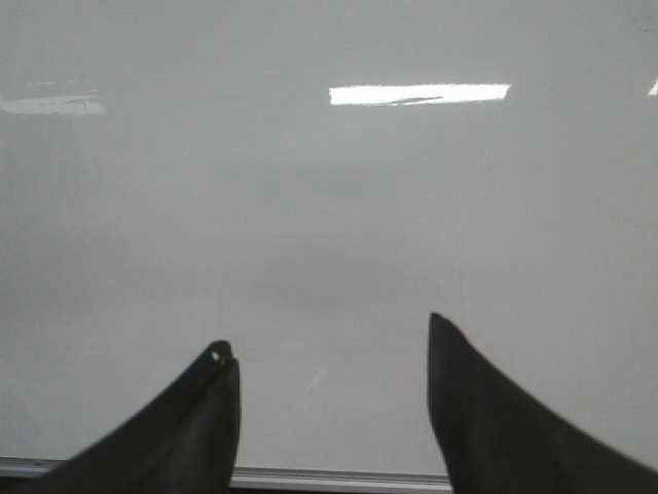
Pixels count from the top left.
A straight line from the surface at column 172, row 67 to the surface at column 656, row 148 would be 338 millimetres long.
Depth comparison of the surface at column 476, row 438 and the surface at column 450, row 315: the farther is the surface at column 450, row 315.
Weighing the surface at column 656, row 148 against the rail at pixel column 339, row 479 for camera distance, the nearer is the surface at column 656, row 148.
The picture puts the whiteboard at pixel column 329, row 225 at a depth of 375 millimetres.
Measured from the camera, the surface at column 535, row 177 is 353 millimetres away.
